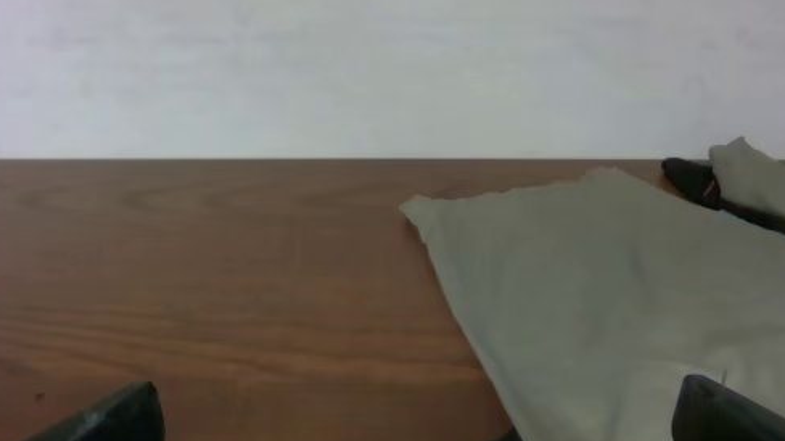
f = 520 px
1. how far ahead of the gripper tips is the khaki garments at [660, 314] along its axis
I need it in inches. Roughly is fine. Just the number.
9
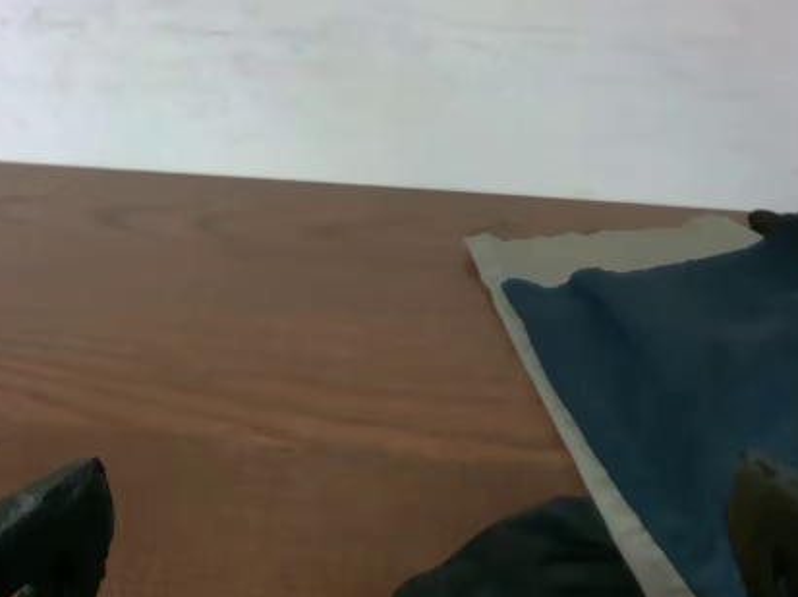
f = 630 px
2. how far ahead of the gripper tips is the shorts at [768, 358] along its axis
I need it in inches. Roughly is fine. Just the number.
9
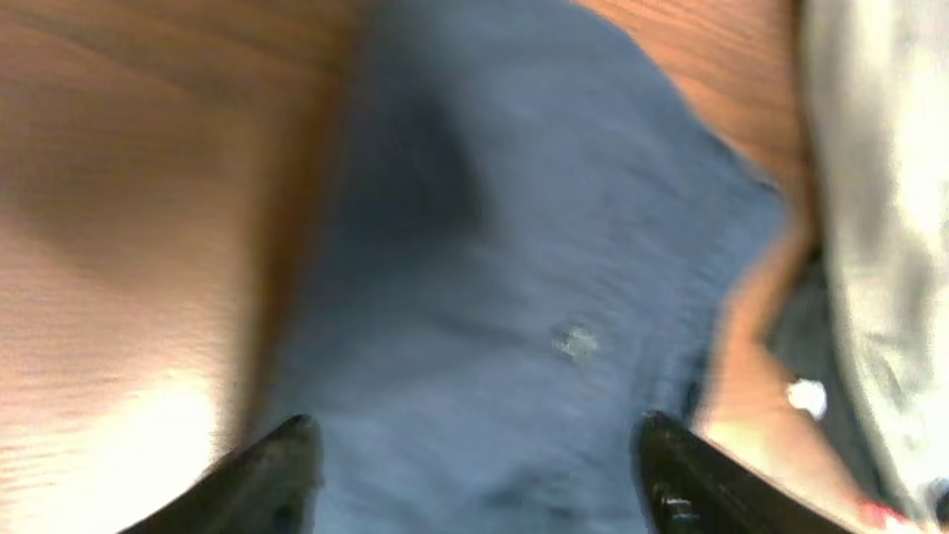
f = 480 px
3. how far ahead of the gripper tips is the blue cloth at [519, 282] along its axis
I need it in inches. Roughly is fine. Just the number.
5
